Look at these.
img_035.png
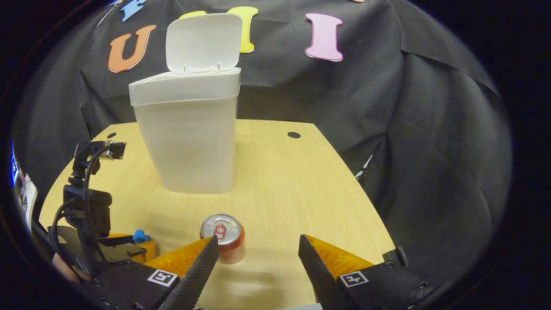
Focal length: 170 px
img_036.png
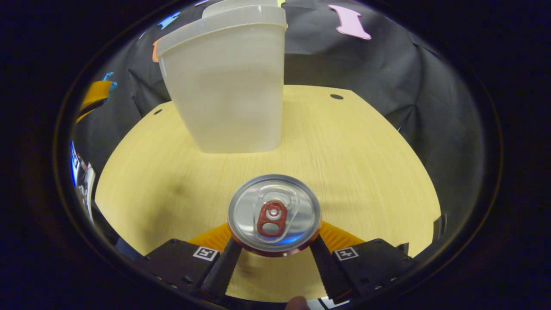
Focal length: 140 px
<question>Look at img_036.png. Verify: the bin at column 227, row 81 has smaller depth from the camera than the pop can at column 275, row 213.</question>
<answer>no</answer>
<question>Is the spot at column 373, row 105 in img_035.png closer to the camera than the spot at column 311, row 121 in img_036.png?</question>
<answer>no</answer>
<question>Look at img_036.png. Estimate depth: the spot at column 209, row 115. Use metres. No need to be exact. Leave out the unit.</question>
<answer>0.18</answer>
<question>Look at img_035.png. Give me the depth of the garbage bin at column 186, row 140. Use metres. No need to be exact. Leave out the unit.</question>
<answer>0.27</answer>
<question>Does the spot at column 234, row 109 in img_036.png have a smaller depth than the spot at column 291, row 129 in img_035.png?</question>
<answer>yes</answer>
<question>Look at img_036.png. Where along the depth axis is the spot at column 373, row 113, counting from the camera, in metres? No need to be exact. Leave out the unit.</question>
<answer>0.36</answer>
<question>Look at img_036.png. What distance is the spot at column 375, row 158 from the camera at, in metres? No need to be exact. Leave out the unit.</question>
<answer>0.23</answer>
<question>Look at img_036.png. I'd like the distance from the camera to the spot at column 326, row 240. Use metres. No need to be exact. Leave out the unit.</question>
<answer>0.09</answer>
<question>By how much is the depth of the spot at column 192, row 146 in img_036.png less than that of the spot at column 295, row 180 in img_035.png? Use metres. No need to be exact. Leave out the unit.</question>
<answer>0.17</answer>
